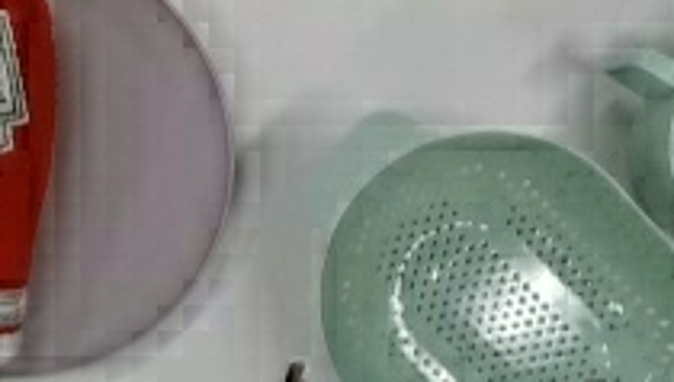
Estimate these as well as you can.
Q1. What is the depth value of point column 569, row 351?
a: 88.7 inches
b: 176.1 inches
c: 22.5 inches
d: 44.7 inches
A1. c

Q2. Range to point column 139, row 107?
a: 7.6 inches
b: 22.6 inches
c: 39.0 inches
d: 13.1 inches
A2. b

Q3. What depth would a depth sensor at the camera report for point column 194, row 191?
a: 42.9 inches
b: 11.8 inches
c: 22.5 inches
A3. c

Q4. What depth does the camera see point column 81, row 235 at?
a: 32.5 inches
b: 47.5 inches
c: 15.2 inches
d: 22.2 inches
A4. d

